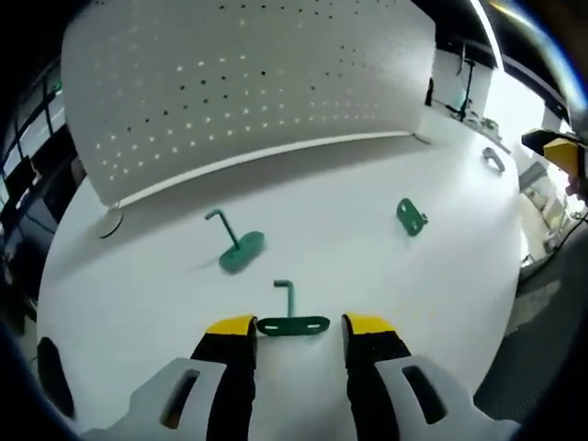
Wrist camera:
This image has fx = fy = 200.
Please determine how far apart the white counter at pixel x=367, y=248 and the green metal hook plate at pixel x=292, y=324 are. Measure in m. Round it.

0.10 meters

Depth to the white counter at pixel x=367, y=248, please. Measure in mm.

167 millimeters

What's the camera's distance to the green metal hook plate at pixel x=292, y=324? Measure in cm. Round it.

10 centimeters

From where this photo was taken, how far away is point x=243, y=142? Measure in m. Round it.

0.25 meters

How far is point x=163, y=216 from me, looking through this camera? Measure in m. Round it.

0.19 meters

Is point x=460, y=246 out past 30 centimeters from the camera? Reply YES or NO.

NO

